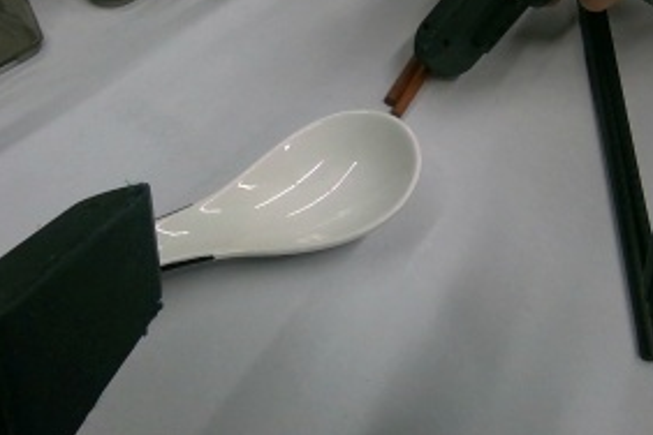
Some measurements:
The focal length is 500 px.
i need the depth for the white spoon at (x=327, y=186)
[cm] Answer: 15.4 cm
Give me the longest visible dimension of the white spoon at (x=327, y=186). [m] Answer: 0.068 m
